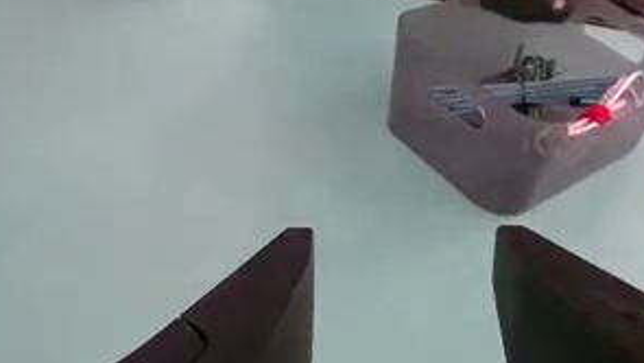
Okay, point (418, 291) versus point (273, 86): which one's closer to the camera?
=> point (418, 291)
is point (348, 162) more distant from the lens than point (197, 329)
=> Yep.
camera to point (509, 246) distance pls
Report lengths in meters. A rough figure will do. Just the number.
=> 0.10
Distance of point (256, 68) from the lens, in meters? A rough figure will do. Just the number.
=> 0.53
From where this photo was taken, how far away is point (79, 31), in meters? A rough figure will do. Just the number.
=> 0.53
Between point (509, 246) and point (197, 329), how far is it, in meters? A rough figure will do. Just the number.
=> 0.05
